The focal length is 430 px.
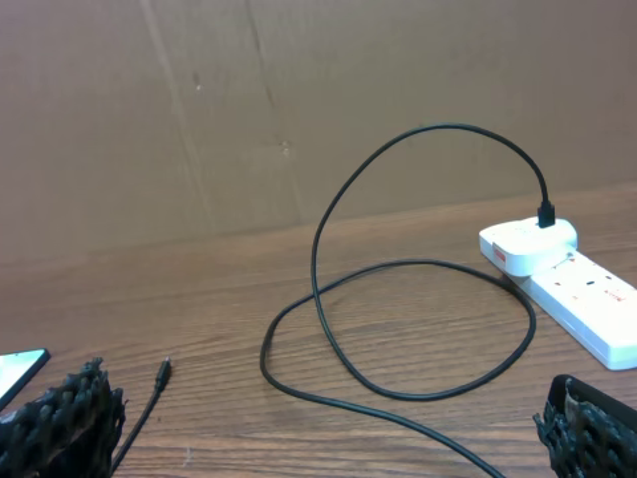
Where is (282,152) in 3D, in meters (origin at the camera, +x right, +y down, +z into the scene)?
(-0.052, -0.125, 0.622)

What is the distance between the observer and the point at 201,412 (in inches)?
14.01

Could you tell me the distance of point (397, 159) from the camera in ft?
1.96

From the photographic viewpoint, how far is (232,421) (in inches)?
13.33

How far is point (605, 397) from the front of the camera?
0.250 feet

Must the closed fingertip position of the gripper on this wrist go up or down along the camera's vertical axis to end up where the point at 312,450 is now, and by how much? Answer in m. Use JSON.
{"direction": "down", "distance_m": 0.112}

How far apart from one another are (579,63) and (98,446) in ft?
2.01

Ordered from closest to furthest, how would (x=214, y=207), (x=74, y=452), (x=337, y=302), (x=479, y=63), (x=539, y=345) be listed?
(x=74, y=452), (x=539, y=345), (x=337, y=302), (x=479, y=63), (x=214, y=207)

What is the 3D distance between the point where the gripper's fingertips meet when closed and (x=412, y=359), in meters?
0.28

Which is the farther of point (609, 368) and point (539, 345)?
point (539, 345)

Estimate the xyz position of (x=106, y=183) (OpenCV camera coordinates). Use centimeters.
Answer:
(-33.3, -8.7, 69.2)

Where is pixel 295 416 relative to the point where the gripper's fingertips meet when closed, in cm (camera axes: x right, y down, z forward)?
(-2.2, 10.0, 23.4)

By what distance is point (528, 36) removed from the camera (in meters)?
0.51

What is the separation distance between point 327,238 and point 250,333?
20.3 centimetres

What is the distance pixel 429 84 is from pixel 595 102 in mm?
209

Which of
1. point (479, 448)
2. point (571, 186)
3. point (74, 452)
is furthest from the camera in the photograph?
point (571, 186)

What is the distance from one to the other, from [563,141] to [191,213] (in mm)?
546

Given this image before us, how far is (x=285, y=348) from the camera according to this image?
403mm

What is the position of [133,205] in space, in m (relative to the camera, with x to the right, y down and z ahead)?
(-0.295, -0.054, 0.701)

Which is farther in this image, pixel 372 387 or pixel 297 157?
pixel 297 157

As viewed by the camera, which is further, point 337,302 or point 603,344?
point 337,302

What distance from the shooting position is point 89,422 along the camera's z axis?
3.33 inches

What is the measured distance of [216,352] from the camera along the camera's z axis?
1.383 ft

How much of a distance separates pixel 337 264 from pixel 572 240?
25.3 centimetres

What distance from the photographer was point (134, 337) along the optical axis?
0.48m

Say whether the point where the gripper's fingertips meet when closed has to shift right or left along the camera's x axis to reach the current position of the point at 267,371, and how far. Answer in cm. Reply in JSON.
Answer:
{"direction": "left", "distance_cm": 4.7}

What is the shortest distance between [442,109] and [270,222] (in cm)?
30.0
